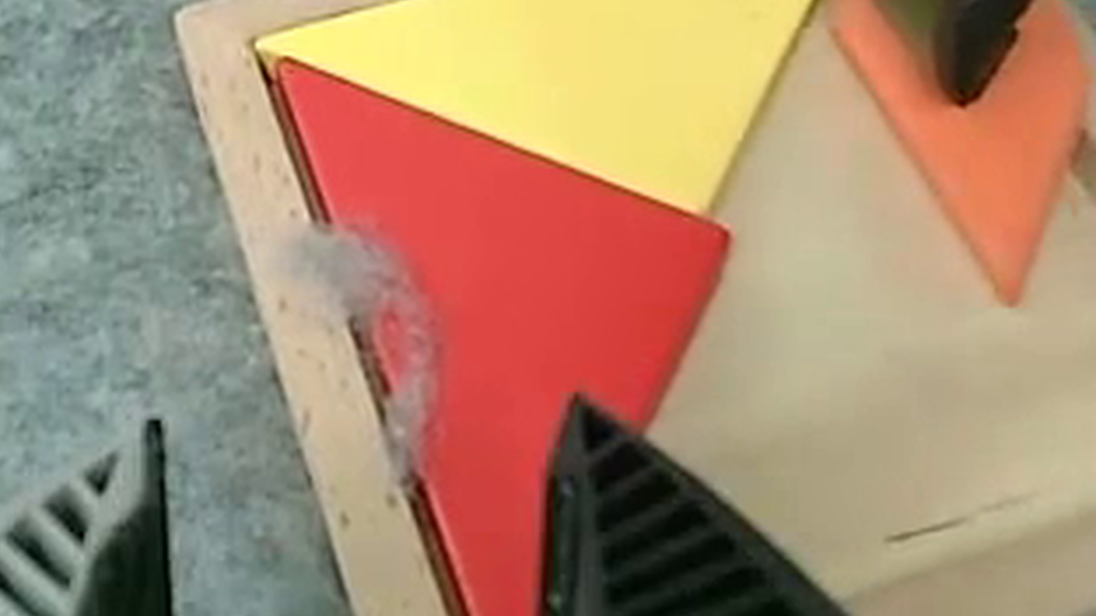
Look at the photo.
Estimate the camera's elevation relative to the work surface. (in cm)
18.5
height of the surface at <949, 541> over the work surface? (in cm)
0.0
